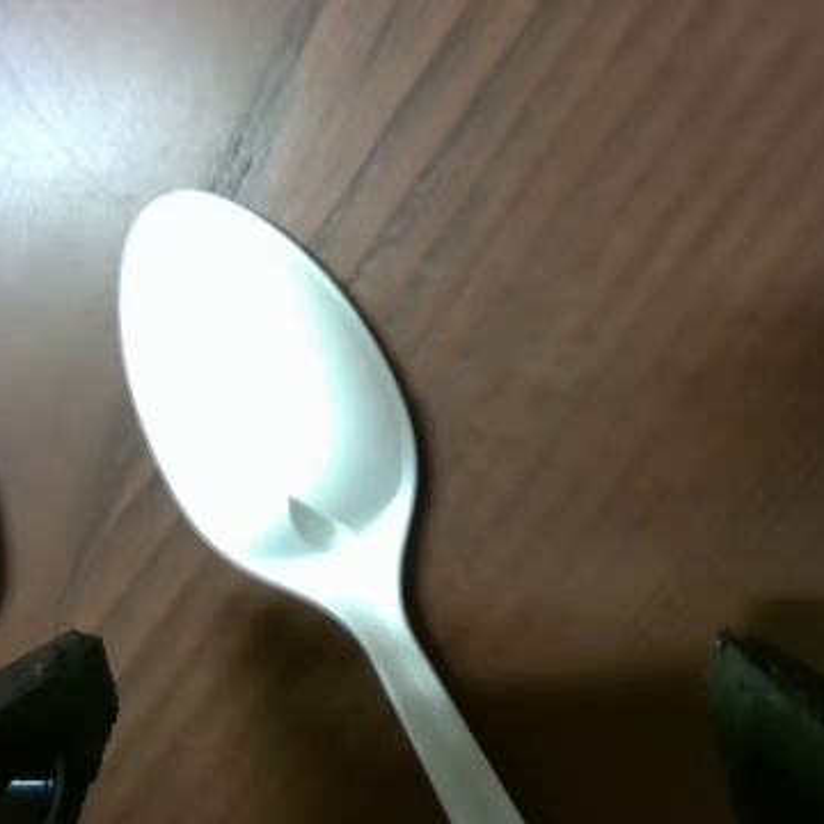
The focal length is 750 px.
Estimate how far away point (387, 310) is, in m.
0.110
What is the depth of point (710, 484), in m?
0.113
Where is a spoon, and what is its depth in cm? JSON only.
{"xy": [266, 397], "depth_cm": 11.0}
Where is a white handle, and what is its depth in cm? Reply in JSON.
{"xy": [458, 770], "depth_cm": 12.3}
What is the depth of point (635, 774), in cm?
12.3
